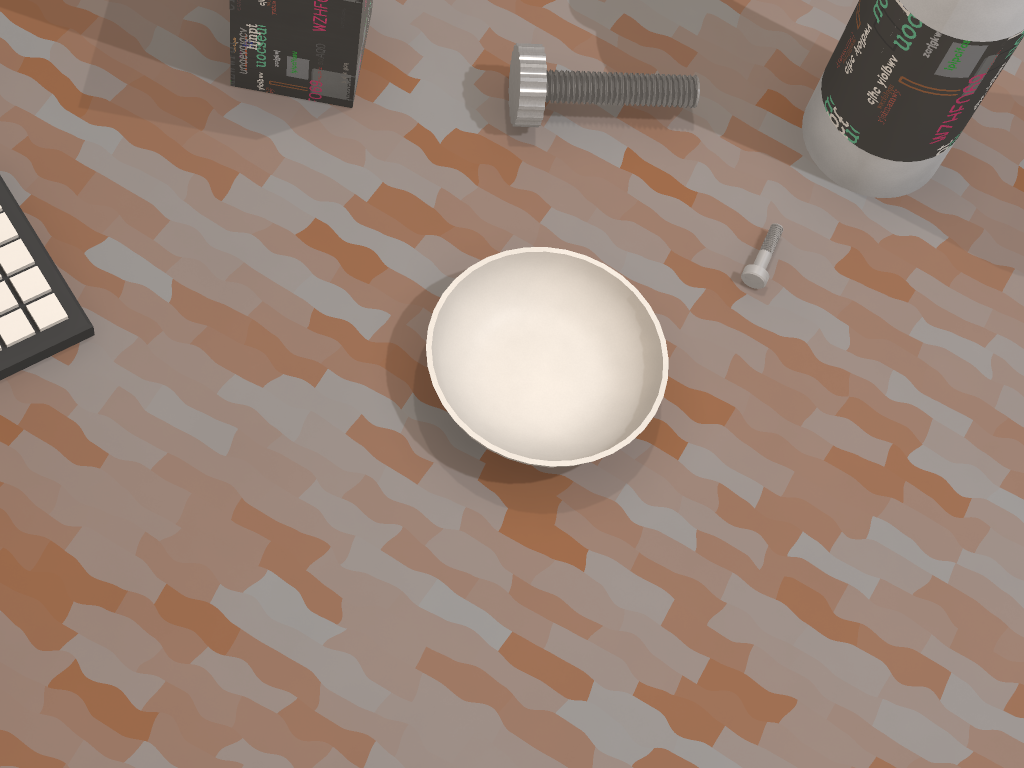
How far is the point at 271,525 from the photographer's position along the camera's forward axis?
0.915 metres

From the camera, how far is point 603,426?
3.135 feet

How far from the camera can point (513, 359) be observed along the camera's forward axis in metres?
0.971

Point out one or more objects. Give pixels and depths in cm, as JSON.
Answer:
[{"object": "bowl", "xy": [547, 357], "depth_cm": 97.5}]

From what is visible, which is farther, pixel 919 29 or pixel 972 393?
pixel 972 393

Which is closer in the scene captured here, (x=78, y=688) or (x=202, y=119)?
(x=78, y=688)

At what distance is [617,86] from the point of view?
3.377 feet

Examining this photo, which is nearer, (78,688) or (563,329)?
(78,688)

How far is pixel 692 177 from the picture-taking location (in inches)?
41.15

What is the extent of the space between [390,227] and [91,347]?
181mm

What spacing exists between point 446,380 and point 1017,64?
44.3 centimetres

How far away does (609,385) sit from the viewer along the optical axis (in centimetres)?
97.1

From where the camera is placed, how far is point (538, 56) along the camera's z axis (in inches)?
39.76

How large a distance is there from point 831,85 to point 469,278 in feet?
0.801

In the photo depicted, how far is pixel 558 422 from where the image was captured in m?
0.958

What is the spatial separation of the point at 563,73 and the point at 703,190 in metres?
0.108

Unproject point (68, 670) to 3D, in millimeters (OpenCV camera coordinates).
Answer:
(-219, 141, 867)

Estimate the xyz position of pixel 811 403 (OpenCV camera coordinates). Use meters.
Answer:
(0.168, 0.011, 0.990)
